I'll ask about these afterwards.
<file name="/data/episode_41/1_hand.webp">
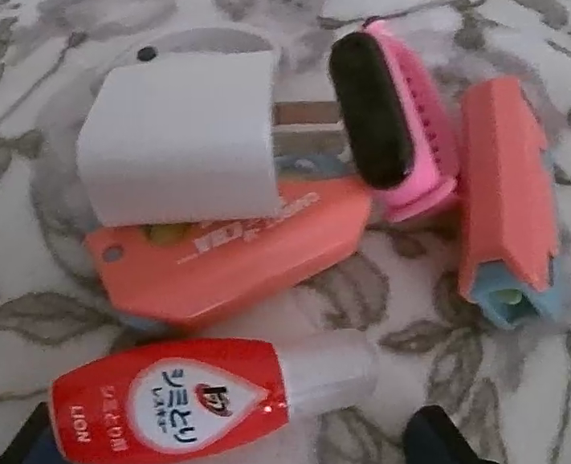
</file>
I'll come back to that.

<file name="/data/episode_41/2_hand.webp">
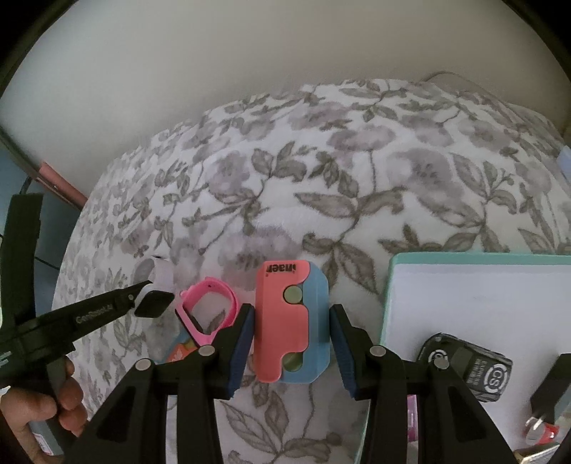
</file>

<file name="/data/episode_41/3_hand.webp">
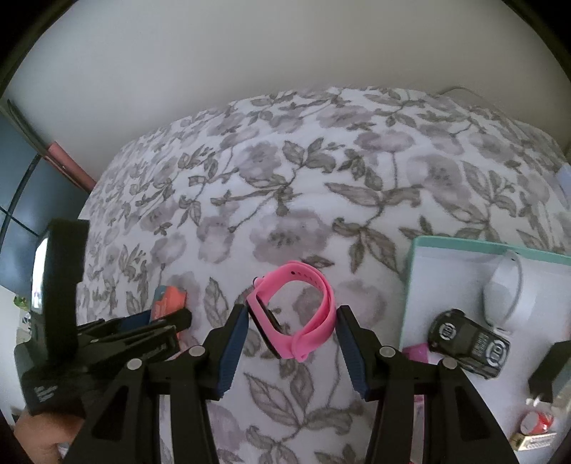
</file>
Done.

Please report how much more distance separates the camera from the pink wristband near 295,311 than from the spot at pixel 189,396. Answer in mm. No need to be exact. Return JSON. {"result_mm": 117}
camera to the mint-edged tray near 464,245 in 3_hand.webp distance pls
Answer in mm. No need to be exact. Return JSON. {"result_mm": 123}
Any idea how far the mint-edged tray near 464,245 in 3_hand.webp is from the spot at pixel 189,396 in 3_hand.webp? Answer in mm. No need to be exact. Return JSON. {"result_mm": 181}
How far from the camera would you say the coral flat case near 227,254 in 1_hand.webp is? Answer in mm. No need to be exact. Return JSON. {"result_mm": 113}
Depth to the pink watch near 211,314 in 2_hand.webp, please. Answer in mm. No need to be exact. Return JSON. {"result_mm": 176}
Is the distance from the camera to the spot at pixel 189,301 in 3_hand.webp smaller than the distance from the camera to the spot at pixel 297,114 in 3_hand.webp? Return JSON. {"result": true}
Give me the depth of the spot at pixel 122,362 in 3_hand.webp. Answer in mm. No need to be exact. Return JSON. {"result_mm": 82}
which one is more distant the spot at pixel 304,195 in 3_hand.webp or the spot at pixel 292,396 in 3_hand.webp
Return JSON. {"result": "spot at pixel 304,195 in 3_hand.webp"}
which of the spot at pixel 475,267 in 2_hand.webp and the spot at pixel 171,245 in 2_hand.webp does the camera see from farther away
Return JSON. {"result": "spot at pixel 171,245 in 2_hand.webp"}
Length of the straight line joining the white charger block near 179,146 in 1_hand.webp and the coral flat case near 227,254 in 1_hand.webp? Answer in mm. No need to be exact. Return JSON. {"result_mm": 29}
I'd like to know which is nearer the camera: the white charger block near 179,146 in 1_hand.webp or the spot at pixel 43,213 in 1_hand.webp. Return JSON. {"result": "white charger block near 179,146 in 1_hand.webp"}
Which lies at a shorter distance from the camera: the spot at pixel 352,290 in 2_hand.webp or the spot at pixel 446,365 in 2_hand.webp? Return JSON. {"result": "spot at pixel 446,365 in 2_hand.webp"}
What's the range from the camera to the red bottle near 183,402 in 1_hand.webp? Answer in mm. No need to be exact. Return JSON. {"result_mm": 95}
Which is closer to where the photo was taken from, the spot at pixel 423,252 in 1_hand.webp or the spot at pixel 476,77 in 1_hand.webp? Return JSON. {"result": "spot at pixel 423,252 in 1_hand.webp"}
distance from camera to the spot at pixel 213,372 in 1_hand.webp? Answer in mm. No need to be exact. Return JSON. {"result_mm": 99}
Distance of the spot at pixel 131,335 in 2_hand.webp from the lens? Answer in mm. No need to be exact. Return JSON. {"result_mm": 200}
